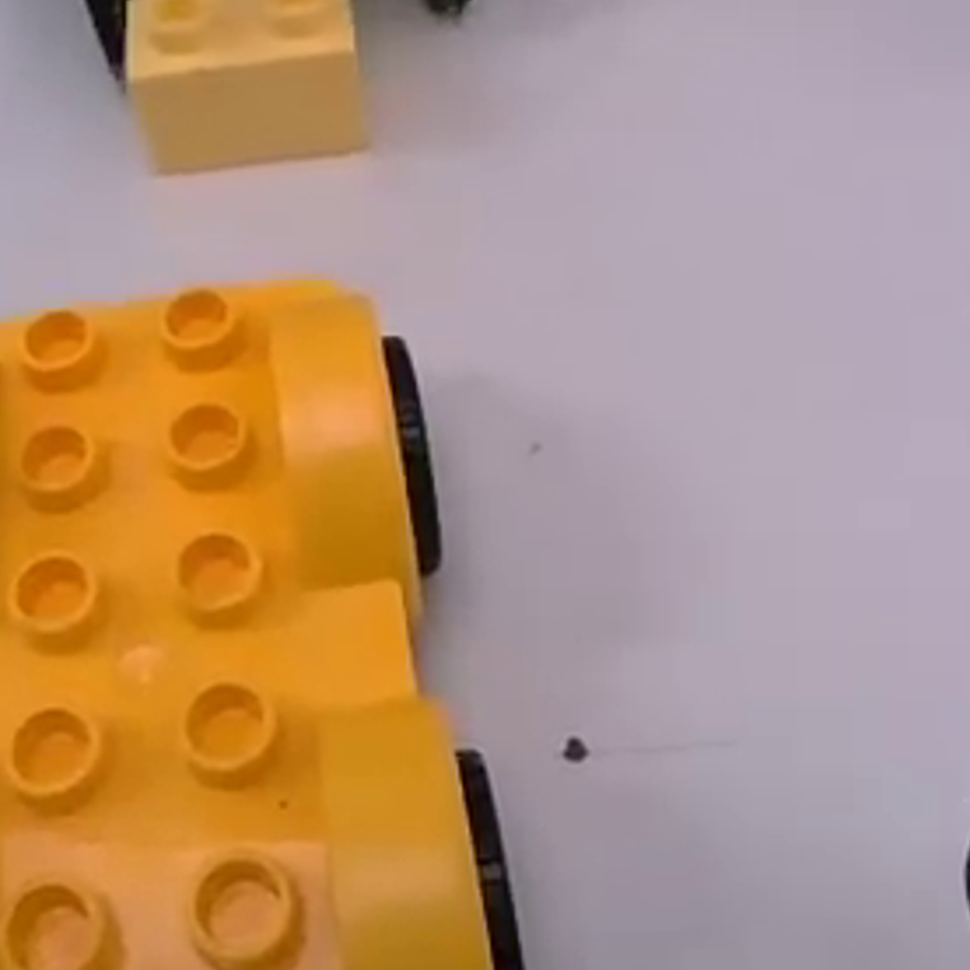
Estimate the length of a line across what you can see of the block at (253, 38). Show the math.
Real size ~ 3.2 cm
Edge pixels: (126, 54), (352, 26)
Size in the image = sqrt((352 - 126)**2 + (54 - 26)**2) = 228 px
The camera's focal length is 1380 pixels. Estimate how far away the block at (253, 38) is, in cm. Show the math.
Distance from the camera = focal length * real size / size in the image = 1380 * 3.2 / 228 = 19.4 cm
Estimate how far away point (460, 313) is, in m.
0.18
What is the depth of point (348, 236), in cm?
19.2
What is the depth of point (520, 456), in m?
0.17
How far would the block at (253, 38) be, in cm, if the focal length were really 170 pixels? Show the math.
Distance from the camera = focal length * real size / size in the image = 170 * 3.2 / 228 = 2.4 cm
